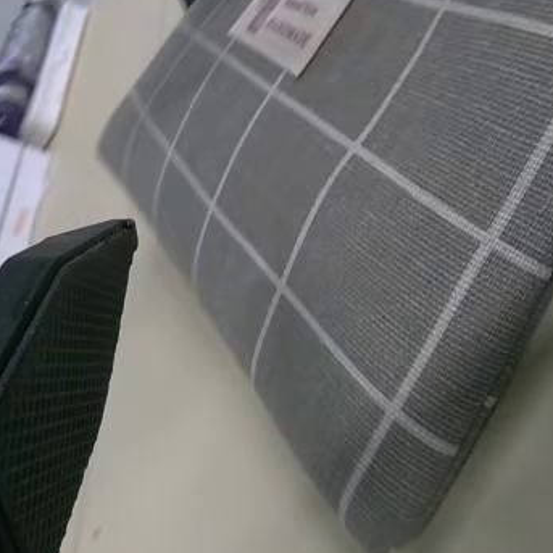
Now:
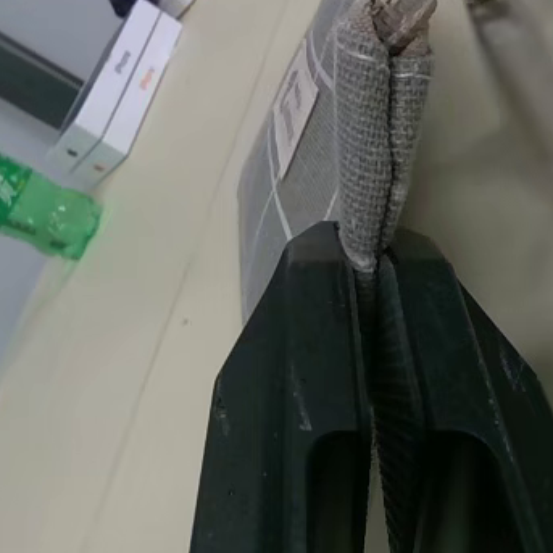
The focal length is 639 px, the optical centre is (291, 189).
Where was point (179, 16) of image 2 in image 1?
[46, 145]
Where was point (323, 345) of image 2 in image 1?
on the gripper
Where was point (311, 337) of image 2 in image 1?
on the gripper
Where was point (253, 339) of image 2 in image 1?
on the gripper
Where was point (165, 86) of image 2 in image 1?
[42, 226]
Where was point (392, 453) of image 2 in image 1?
on the gripper
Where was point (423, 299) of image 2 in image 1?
on the gripper
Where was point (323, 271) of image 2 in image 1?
on the gripper
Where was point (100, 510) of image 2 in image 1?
out of view
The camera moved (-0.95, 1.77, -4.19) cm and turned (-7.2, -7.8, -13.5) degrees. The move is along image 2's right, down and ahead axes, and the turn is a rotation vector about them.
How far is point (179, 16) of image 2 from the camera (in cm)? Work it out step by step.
Same point in image 1: (46, 145)
Lens distortion: small
With the camera's turn undone = (46, 145) rotated by (7.2, 7.8, 13.5) degrees = (162, 22)
Parallax in x = 162 - 179 = -17 px
Pixels from centre = 162 - 291 = -129 px
Depth = (focal length · move right - pixels from centre · move ahead) / parallax = (639 · (-0.95) - (-129) · (-4.19)) / (-17) = (-607.05 - 540.51) / (-17) = -1147.56 / (-17) = 67.5 cm
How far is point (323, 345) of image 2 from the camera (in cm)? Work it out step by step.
Same point in image 1: it moves with the camera, so can't triangulate
Depth ≈ 6.6 cm
